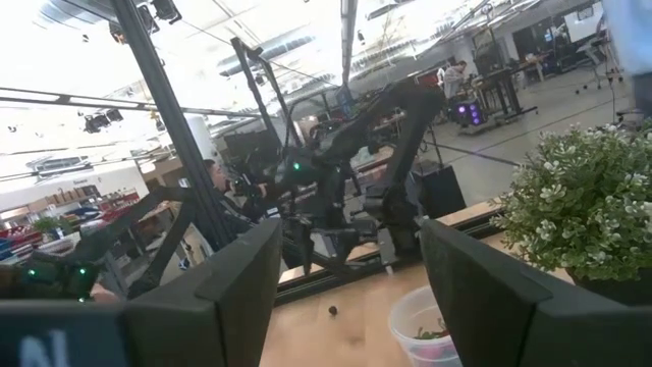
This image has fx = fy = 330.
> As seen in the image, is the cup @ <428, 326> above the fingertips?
No
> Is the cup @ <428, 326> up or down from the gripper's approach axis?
Down
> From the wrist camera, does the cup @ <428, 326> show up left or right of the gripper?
Right
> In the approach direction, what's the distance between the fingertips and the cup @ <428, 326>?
21 centimetres
